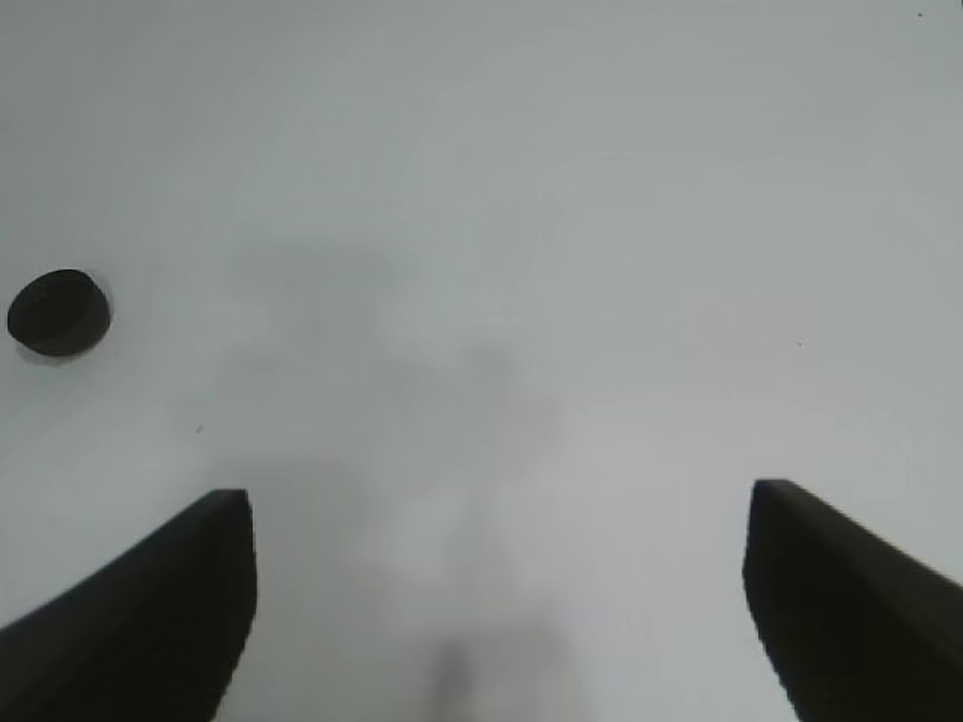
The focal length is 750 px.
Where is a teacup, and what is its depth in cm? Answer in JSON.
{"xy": [56, 313], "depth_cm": 38.8}
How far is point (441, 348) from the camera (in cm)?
39.0
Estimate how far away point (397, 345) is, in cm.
39.2
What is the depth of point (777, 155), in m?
0.444
